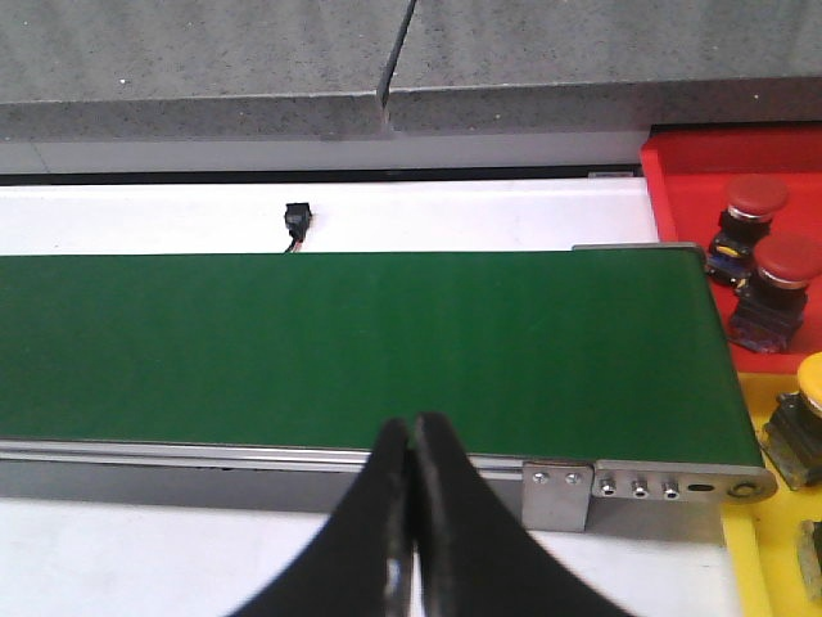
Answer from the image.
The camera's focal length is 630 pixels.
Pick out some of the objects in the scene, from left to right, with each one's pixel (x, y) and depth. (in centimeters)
1. small black connector: [298, 216]; 54.8 cm
2. red plastic bin: [687, 172]; 54.0 cm
3. yellow plastic bin: [760, 537]; 32.8 cm

